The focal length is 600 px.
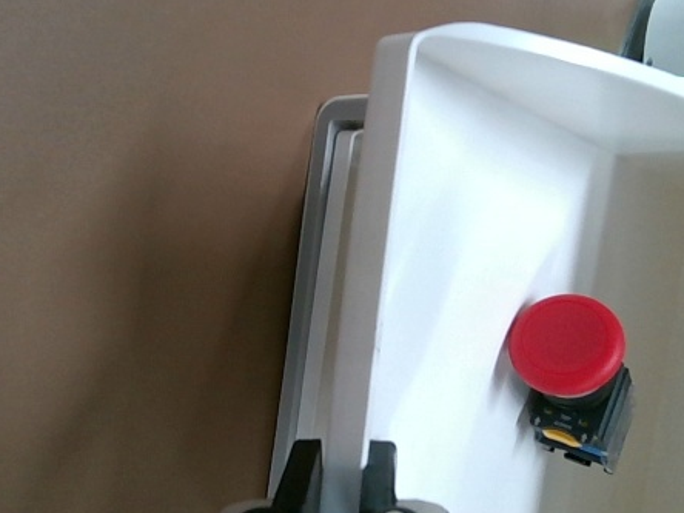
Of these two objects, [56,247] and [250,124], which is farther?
[250,124]

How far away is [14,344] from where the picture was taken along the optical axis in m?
0.23

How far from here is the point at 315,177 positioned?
1.068 ft

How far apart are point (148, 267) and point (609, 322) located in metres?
0.19

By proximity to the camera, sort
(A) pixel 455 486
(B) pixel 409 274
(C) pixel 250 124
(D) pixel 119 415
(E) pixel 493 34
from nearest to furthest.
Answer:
1. (E) pixel 493 34
2. (B) pixel 409 274
3. (A) pixel 455 486
4. (D) pixel 119 415
5. (C) pixel 250 124

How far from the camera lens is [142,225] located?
0.26m

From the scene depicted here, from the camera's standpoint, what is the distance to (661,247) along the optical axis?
0.27 meters

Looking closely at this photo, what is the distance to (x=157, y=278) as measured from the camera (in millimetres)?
273

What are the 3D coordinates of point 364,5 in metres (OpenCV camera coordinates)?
(0.013, -0.145, 0.343)

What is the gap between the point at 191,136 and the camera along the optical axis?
274 mm

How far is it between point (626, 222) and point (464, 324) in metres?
0.10

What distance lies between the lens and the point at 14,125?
219 millimetres

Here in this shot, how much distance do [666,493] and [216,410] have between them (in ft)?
0.72

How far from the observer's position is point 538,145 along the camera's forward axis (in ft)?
0.73

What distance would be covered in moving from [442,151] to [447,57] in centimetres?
3.4

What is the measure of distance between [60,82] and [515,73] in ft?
0.54

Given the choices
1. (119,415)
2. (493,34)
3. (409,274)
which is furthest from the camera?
(119,415)

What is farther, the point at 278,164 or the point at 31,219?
the point at 278,164

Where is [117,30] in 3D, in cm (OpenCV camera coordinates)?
(-8.9, -9.0, 24.1)

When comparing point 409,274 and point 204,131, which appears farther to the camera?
point 204,131

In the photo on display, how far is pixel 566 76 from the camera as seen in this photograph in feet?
0.57

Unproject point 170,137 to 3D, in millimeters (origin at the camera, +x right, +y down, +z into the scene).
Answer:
(-75, -52, 266)

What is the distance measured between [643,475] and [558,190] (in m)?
0.15
